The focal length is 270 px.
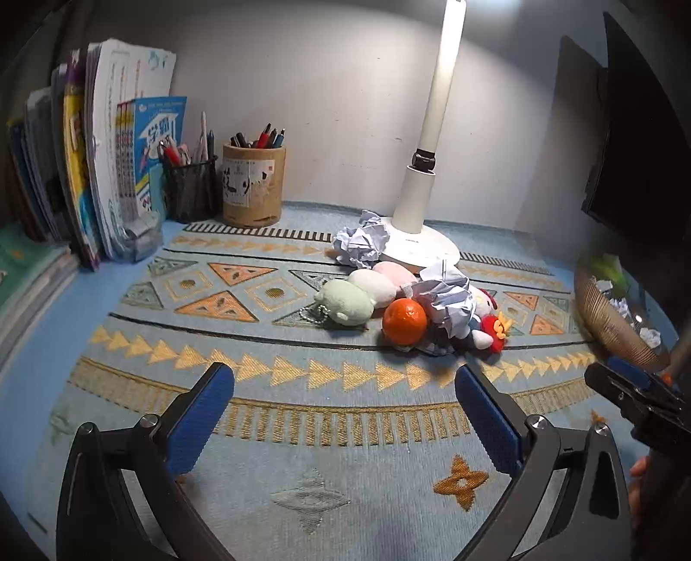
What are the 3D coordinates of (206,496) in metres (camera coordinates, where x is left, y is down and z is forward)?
(0.079, 0.122, 0.103)

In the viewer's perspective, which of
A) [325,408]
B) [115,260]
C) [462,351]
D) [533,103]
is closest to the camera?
[325,408]

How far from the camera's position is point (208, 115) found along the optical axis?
0.337 metres

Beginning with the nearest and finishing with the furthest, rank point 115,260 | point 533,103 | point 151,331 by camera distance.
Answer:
point 151,331
point 115,260
point 533,103

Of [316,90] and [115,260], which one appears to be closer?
[115,260]

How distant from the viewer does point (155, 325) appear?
0.651 feet

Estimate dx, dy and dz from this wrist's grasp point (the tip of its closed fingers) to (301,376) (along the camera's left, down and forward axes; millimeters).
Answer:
(31, 31, 60)

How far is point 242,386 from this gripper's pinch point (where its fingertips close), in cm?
9.2

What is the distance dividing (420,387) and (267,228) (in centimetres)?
30.2

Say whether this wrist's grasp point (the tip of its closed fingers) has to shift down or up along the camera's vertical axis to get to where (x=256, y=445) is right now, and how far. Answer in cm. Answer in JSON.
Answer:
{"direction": "down", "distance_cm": 6.4}

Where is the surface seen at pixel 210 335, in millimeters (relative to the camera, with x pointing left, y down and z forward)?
(113, 40, 206)

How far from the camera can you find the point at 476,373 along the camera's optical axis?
9.4 centimetres

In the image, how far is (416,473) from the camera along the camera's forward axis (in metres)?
0.137

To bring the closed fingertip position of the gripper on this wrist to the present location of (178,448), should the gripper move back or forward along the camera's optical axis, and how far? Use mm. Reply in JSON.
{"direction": "back", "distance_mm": 72}

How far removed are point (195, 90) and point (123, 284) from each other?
0.341 meters

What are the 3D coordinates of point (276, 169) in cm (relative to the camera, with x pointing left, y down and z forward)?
(9.3, -16.7, 34.1)

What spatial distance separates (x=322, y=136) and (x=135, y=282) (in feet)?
1.133

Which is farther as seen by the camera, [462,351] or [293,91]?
[293,91]

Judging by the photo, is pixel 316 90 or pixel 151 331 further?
pixel 316 90

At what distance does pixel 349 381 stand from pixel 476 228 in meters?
0.435

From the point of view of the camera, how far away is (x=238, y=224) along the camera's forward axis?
366 millimetres

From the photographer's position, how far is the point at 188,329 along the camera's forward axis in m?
0.205

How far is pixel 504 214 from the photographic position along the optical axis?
1.519 feet

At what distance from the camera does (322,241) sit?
36.9cm

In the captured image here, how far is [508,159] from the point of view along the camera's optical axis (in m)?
0.394

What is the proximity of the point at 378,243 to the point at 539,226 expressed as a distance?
1.446 feet

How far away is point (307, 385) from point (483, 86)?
52.1 centimetres
